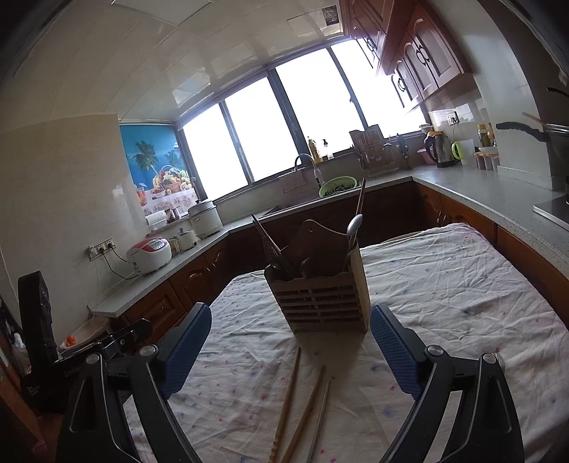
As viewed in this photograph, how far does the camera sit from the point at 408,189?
1.21 m

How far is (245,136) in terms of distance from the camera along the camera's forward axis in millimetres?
2161

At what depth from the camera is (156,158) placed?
1907 millimetres

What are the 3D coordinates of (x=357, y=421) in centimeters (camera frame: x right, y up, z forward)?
(7.9, -20.2, 18.0)

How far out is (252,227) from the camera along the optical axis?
1.64 meters

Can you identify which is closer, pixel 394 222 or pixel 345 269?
pixel 345 269

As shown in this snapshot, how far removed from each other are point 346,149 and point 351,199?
81.9cm

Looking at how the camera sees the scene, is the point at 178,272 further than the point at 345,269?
Yes

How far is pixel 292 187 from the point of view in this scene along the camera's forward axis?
2.00 m

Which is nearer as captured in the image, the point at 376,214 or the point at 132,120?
the point at 376,214

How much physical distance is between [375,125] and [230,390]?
6.441ft

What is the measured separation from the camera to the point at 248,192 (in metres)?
2.18

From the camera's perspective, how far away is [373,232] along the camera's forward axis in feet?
4.57

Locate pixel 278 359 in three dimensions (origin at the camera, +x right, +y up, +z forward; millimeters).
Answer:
(-17, -192, 332)

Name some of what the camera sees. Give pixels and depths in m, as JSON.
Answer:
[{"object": "metal spoon", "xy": [354, 226], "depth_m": 0.303}, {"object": "slatted wooden utensil holder", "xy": [320, 295], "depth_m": 0.328}, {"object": "cloth-covered table", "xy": [462, 285], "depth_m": 0.299}]

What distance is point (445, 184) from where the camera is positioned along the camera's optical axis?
75.2cm

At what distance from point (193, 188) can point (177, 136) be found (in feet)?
2.42

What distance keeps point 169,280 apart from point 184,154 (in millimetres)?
1886
